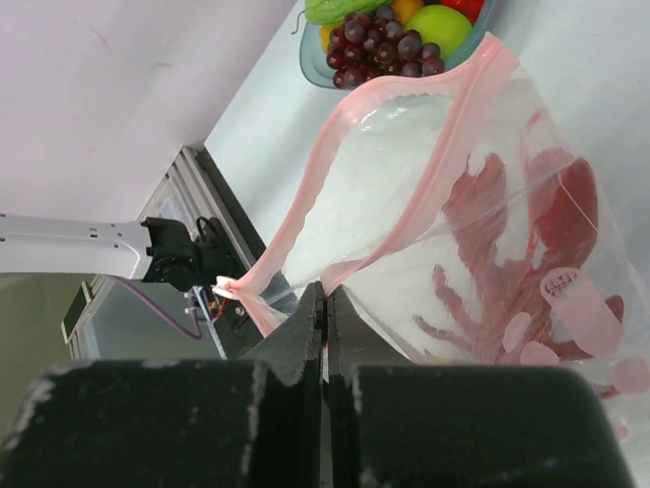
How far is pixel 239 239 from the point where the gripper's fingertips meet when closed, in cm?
52.1

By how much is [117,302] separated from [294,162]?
556 mm

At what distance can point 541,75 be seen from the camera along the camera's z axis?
0.401 meters

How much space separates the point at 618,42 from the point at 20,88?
0.777 m

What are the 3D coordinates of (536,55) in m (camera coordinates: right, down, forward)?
(0.215, -0.199, 0.408)

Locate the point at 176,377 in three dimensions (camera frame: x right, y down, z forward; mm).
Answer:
(-13, 11, 34)

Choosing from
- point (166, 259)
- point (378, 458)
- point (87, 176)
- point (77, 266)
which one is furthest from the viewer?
point (87, 176)

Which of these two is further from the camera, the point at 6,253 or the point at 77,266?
the point at 77,266

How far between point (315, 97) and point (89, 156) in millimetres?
439

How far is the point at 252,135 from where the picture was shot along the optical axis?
678mm

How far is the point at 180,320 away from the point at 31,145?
1.265 feet

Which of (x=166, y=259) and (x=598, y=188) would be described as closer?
(x=598, y=188)

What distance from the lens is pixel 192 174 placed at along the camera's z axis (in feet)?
2.525

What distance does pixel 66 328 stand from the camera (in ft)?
3.318

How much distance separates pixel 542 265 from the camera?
235 millimetres

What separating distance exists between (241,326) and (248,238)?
0.141 m

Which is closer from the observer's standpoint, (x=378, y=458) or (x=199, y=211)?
(x=378, y=458)

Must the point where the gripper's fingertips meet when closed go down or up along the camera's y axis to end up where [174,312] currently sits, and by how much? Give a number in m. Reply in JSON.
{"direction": "down", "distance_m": 0.104}

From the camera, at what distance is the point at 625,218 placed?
33.5 centimetres

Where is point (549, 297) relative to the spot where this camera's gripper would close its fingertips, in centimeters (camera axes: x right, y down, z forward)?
(13.0, 1.3, 8.1)

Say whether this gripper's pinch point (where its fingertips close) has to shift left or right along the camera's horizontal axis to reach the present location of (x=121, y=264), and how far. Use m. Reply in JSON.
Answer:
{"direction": "left", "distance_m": 0.265}

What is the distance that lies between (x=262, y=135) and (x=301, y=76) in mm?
113

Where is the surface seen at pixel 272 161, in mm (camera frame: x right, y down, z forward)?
(-90, -136, 633)

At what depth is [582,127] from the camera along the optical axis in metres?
0.369

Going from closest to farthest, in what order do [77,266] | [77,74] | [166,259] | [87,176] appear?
[77,266], [166,259], [77,74], [87,176]

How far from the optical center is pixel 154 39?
64.1 cm

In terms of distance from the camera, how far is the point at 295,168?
0.597 metres
